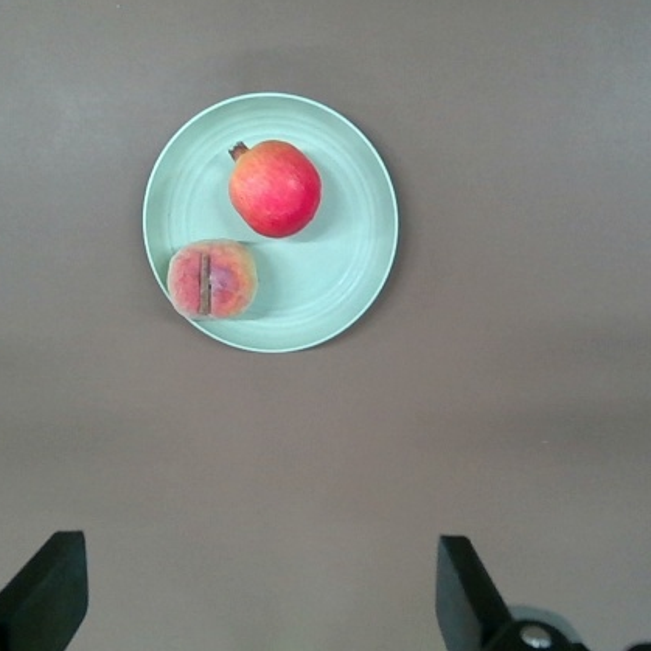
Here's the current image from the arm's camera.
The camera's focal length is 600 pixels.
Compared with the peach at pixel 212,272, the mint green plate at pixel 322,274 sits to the right in the photo.
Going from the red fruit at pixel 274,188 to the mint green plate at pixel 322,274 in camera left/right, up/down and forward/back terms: 4.0 cm right, 6.2 cm down and 6.9 cm forward.
